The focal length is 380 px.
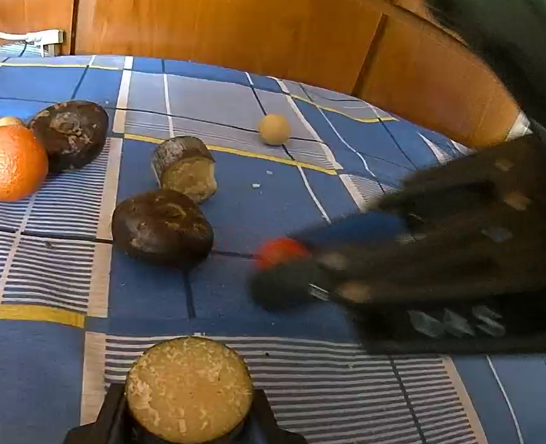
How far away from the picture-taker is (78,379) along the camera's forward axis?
104mm

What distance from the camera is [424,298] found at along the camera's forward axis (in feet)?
0.26

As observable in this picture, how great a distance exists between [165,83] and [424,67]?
40.8 centimetres

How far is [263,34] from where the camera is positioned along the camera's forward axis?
45.3cm

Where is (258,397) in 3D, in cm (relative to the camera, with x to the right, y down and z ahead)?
(-0.3, 4.9, 10.1)

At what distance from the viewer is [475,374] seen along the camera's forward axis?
0.588 ft

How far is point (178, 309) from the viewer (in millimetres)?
145

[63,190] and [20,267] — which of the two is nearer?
[20,267]

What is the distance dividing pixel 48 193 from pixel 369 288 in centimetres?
16.1

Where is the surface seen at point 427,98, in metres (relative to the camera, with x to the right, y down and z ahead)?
(0.259, -0.208, 0.573)

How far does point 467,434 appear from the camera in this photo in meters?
0.14

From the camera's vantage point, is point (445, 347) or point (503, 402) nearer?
point (445, 347)

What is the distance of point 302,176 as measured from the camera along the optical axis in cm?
27.8

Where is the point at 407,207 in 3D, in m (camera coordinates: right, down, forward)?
(0.056, -0.008, 0.153)

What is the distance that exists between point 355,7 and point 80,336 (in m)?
0.51

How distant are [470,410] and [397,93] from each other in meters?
0.50

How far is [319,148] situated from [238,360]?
252 millimetres

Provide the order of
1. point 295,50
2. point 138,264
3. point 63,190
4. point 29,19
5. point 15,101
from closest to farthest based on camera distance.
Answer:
point 138,264 < point 63,190 < point 15,101 < point 29,19 < point 295,50

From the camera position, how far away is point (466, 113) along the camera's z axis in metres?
0.61

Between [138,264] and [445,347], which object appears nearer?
[445,347]

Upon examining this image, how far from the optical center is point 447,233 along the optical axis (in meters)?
0.10

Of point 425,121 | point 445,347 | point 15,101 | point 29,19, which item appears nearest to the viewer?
point 445,347

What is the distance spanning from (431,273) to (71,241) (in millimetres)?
142
